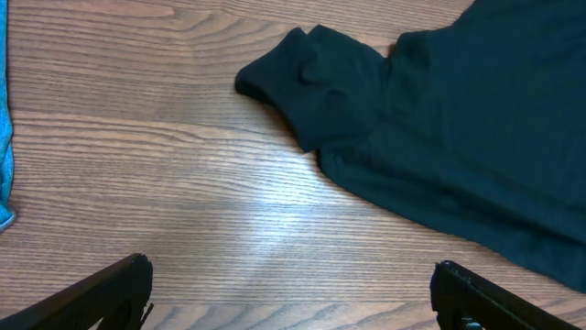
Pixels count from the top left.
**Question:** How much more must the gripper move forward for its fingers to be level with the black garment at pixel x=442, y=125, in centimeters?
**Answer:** About 24.5 centimeters.

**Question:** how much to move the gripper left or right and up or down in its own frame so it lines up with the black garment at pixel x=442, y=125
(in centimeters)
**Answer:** 16.5 centimeters to the right; 3.2 centimeters down.

